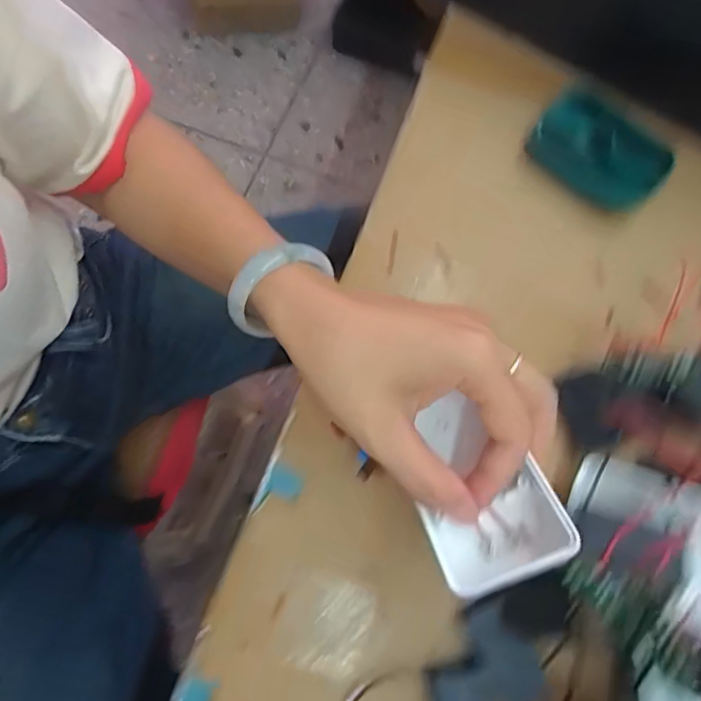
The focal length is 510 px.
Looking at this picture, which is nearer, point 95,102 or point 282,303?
point 282,303

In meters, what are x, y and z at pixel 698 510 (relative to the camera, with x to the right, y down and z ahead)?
(0.172, 0.079, 0.273)

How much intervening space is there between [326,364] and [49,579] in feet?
1.233

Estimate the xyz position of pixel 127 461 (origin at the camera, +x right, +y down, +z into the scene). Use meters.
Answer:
(-0.246, 0.119, 0.546)

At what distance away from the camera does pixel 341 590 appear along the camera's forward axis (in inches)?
11.60

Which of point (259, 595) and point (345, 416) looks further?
point (259, 595)

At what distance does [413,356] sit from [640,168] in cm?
26.5

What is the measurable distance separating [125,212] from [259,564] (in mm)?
233

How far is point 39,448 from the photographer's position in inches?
14.87

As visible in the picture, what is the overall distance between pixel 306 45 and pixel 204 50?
278mm

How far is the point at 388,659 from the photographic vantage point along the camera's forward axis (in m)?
0.284

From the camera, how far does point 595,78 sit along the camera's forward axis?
394mm

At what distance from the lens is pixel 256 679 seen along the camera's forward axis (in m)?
0.277

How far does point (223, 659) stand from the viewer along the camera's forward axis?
27.9 centimetres

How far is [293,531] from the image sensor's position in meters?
0.301

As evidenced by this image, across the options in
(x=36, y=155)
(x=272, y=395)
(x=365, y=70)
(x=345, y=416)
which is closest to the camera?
(x=345, y=416)

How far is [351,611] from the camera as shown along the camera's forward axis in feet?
0.956

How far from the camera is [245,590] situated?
0.956ft

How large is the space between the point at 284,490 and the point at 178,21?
143.5 centimetres

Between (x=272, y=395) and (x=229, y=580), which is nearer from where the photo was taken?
(x=229, y=580)

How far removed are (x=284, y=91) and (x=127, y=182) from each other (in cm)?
110.8

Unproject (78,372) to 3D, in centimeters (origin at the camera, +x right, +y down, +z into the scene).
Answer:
(-21.1, 1.6, 37.9)

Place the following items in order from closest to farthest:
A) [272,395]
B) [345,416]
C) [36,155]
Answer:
[345,416] → [36,155] → [272,395]
